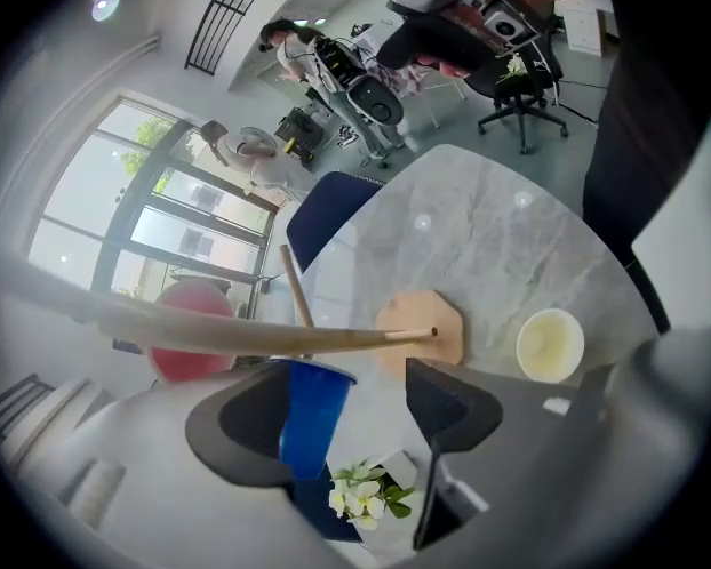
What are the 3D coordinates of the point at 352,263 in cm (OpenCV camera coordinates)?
(-0.7, -5.0, 40.4)

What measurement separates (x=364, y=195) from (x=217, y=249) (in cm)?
305.6

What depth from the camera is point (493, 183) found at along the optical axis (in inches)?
8.76

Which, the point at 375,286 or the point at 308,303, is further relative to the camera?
the point at 308,303

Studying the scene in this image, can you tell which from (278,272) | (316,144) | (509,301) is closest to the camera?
(509,301)

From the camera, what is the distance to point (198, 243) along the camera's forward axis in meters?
2.170

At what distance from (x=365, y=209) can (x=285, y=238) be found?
250.5 centimetres

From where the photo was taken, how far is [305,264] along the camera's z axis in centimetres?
60.0

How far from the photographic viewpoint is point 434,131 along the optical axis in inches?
48.06

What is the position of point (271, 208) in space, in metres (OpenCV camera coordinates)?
(-1.711, -1.541, 3.123)

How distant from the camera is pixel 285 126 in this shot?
8.050 ft

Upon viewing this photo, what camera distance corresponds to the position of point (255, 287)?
2849 millimetres

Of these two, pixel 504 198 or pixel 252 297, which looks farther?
pixel 252 297

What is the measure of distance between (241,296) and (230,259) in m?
0.672

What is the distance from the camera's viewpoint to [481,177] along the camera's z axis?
23.6 centimetres

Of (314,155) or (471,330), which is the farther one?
(314,155)

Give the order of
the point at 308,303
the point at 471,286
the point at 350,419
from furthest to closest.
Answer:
the point at 308,303 → the point at 350,419 → the point at 471,286

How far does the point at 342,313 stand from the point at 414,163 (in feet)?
1.272

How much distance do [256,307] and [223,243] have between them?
1259mm

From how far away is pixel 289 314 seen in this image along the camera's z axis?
2011 mm

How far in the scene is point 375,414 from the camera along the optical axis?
27.8 cm

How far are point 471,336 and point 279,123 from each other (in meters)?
4.911

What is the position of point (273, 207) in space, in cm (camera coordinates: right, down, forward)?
(-167.2, -157.2, 314.3)
